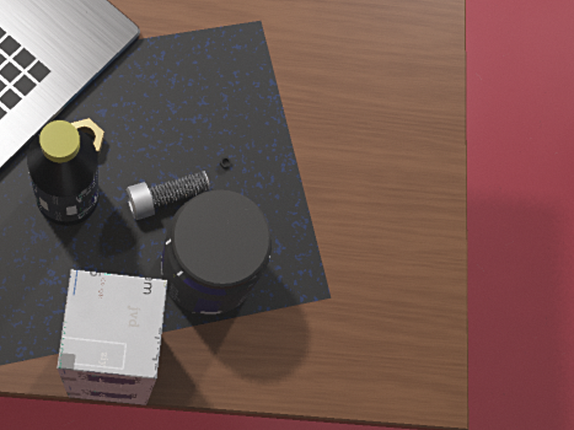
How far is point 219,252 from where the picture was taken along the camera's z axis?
787 millimetres

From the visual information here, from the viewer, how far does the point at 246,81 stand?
0.958 m

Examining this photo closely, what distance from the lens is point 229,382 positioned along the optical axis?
34.52 inches

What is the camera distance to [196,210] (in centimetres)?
79.3

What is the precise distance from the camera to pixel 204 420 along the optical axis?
5.426 feet

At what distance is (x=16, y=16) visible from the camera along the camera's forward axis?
36.35 inches

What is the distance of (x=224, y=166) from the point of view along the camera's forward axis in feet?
3.034

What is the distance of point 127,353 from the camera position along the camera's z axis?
67.4 centimetres

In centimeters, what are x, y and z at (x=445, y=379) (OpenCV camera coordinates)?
(14.2, 14.7, 91.1)

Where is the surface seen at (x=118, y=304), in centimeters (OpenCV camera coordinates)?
(-11.6, 6.1, 68.2)

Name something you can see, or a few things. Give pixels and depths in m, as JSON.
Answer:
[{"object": "bolt", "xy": [164, 193], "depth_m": 0.888}, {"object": "jar", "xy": [215, 252], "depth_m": 0.786}, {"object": "bottle", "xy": [64, 173], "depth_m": 0.776}, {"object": "box", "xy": [111, 337], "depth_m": 0.675}]
